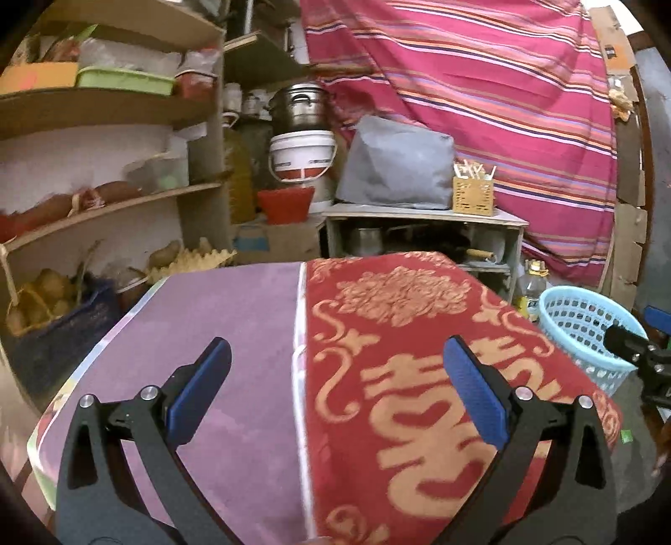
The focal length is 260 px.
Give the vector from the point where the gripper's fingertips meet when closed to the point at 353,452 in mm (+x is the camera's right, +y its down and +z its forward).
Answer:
(15, 118, 43)

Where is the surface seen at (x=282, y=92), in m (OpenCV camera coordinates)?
(-0.232, -0.759, 0.929)

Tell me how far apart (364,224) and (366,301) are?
66.8 cm

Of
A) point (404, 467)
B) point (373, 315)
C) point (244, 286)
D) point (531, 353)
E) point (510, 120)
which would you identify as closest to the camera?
point (404, 467)

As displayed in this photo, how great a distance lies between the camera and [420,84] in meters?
0.943

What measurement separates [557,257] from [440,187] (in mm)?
913

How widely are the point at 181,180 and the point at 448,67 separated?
1267 mm

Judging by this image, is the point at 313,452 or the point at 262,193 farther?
the point at 262,193

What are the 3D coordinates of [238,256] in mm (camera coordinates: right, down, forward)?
(-369, -41, 938)

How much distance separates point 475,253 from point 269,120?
1.126m

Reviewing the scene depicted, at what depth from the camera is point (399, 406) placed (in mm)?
215

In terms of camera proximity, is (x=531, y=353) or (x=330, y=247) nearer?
(x=531, y=353)

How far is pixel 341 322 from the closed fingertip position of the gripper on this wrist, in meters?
0.241

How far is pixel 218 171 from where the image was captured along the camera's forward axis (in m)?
0.817

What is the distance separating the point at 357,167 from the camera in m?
1.027

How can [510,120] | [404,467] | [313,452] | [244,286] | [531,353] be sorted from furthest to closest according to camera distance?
1. [510,120]
2. [244,286]
3. [531,353]
4. [313,452]
5. [404,467]

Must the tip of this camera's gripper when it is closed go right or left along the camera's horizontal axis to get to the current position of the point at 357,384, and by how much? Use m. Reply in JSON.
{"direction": "right", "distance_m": 0.023}

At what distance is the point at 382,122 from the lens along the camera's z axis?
0.909m

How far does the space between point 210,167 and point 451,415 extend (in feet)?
3.200

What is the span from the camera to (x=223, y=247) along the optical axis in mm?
919

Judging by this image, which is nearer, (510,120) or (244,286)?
(244,286)

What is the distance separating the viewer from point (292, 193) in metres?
0.891

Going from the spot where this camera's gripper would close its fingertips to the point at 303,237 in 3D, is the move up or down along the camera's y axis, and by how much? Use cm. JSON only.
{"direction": "up", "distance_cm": 13.3}

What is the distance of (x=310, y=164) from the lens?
1.041 m

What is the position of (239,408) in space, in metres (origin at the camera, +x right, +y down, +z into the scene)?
(-0.097, 0.142, 0.219)

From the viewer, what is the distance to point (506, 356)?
0.255m

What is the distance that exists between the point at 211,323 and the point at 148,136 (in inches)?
32.02
